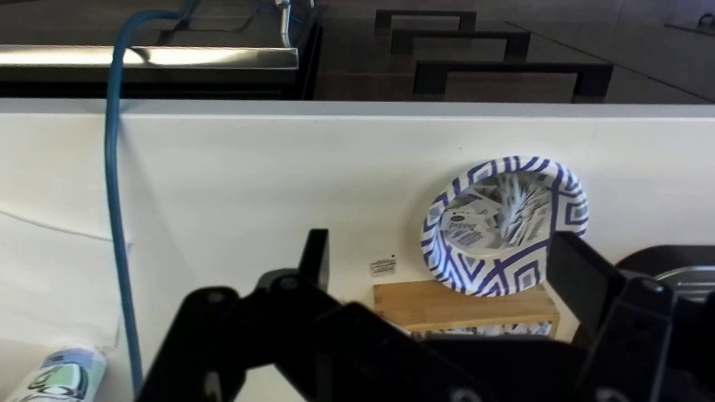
**How far off is the spot at pixel column 451, row 118 from whoever took this picture? Measure in cm.**
34.7 centimeters

**More than 20 centimeters between the camera and the spot at pixel column 499, row 154?**
yes

**From this vantage point, how far off is the spot at pixel column 83, row 48? Measure in cm.**
38.1 centimeters

**distance from the spot at pixel column 643, row 164 to the rectangular wooden box at column 441, row 304? Measure in cm.**
22.9 centimeters

**Give the depth of the rectangular wooden box at column 441, row 304 relative to the camera. Measure in cm.**
40.9 centimeters

**Tell me how far into the scene the spot at pixel column 565, row 234 sits, measured from the camera. Measure in cm.**
15.0 centimeters

**Give the depth of the spot at pixel column 656, row 137 relative to the camera. Measure in cm.**
36.6 centimeters

